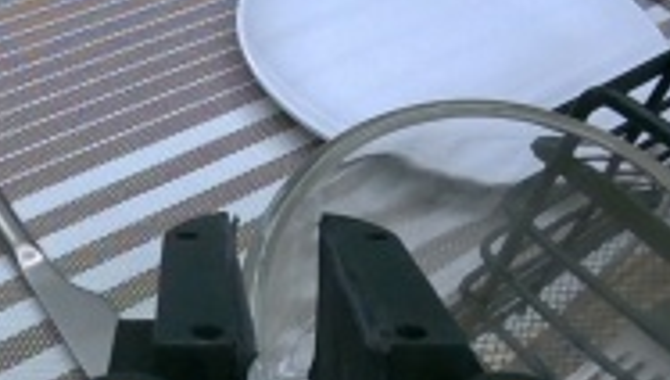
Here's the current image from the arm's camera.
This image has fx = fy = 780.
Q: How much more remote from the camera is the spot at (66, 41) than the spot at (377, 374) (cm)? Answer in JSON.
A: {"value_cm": 28.5}
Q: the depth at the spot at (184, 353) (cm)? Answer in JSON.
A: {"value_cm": 7.6}
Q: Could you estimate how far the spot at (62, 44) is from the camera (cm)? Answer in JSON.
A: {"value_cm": 36.1}
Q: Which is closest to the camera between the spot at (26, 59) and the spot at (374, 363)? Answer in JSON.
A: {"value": "spot at (374, 363)"}
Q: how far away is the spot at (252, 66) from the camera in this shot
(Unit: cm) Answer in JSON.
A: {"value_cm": 34.1}
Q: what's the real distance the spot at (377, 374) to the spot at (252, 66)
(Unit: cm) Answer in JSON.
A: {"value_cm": 27.6}
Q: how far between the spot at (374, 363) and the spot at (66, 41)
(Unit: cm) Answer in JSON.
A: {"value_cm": 32.7}
